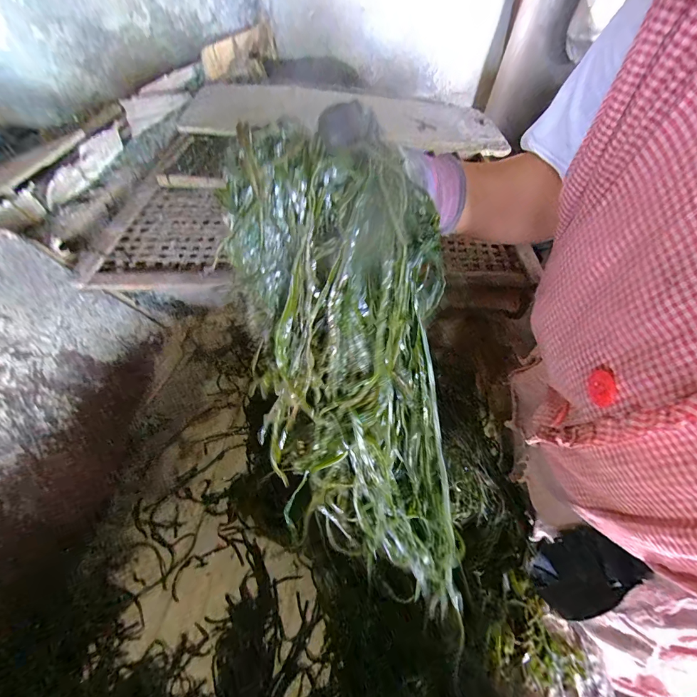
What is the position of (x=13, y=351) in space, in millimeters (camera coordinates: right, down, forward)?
(-495, 5, 517)

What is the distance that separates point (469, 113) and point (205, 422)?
3.769 feet

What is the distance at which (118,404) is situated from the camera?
0.630 meters

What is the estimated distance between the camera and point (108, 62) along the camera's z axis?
6.119 ft

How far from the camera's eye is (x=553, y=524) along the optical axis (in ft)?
1.155

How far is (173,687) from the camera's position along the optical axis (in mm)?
417

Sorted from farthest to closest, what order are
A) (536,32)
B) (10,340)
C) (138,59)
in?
(138,59), (536,32), (10,340)

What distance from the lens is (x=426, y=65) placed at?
177.2 cm

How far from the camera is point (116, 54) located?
6.058 feet

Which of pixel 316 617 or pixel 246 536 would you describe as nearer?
pixel 316 617

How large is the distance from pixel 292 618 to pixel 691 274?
531mm

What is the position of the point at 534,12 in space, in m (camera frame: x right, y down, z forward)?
(0.742, -1.340, 1.396)

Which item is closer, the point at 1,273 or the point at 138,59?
the point at 1,273

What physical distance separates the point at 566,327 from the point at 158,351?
28.14 inches

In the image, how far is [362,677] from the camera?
384 mm

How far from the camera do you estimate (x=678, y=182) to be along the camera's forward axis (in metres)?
0.172

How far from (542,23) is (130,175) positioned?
168.7 centimetres

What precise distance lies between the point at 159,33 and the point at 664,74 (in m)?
2.821

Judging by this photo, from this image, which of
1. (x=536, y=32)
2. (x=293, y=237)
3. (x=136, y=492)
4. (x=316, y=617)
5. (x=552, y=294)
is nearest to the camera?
(x=293, y=237)

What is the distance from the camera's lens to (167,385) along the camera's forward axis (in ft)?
2.298

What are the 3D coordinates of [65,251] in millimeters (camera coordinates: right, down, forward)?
(-517, -177, 639)

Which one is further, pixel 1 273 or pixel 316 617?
pixel 1 273

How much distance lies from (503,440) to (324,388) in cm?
39.9
